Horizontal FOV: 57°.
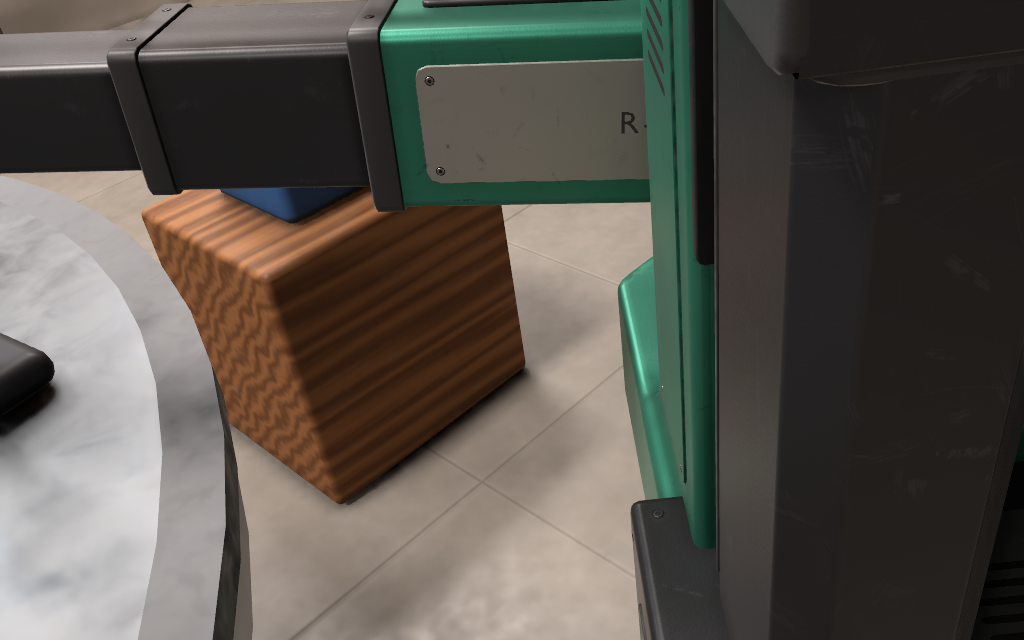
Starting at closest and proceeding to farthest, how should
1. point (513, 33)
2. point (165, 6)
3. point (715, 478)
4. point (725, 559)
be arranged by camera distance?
point (725, 559) < point (715, 478) < point (513, 33) < point (165, 6)

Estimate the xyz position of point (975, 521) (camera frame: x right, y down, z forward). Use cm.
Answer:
(11.4, 5.0, 23.1)

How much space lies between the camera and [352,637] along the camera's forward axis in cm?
160.8

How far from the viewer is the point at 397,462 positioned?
76.24 inches

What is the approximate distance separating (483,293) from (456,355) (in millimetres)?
141

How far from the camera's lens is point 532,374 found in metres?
2.130

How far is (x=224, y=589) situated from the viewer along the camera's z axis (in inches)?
20.40

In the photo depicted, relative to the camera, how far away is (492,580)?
5.475 feet

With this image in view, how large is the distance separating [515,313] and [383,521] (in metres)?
0.534

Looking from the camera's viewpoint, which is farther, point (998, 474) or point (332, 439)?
point (332, 439)

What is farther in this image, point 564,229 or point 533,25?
point 564,229

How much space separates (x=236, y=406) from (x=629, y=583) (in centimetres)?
92.2

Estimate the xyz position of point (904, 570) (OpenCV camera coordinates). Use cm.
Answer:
(10.1, 6.4, 24.1)

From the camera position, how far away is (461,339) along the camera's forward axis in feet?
6.405

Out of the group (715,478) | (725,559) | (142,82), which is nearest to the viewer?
(725,559)

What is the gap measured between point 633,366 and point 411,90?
196 mm

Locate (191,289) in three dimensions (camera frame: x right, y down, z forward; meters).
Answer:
(-0.626, -0.060, 1.829)

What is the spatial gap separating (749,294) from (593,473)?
5.375 ft

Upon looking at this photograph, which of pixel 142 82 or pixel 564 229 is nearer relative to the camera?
pixel 142 82

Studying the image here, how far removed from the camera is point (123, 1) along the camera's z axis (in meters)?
4.965

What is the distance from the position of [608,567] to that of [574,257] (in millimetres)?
1048

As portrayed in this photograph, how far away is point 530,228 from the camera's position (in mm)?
2671

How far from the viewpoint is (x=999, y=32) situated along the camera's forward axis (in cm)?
15.6
